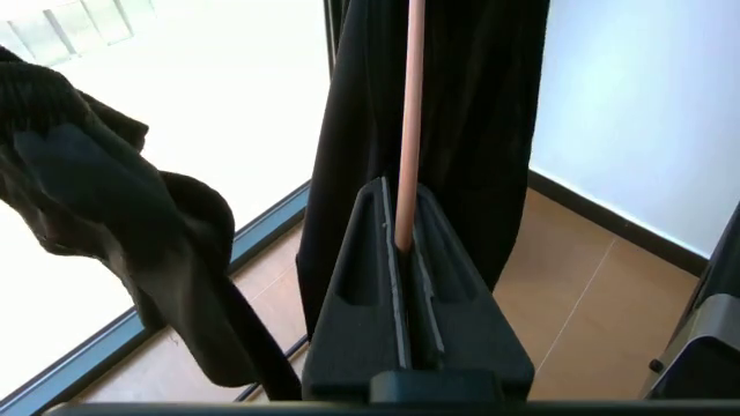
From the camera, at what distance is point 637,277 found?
1.260 meters

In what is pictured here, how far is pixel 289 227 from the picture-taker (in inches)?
57.79

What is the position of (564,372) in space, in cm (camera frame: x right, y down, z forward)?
(57.4, 49.9, 107.9)

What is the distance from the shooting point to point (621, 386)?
104.7 centimetres

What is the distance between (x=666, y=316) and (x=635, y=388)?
285mm

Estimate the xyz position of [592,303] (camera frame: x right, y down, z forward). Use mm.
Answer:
(734, 332, 1214)

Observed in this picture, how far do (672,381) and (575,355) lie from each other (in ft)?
3.042

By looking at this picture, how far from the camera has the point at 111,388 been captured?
42.69 inches

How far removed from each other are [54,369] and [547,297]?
1543 millimetres

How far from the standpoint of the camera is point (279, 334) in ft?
3.866

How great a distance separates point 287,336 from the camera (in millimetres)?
1172

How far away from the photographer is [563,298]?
4.024 feet

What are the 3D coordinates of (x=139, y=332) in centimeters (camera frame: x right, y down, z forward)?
(-71.7, 40.9, 115.8)

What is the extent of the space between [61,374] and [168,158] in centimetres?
71.3

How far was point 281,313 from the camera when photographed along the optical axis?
1.227 metres

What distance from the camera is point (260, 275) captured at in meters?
1.326

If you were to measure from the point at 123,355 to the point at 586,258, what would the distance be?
1568 millimetres
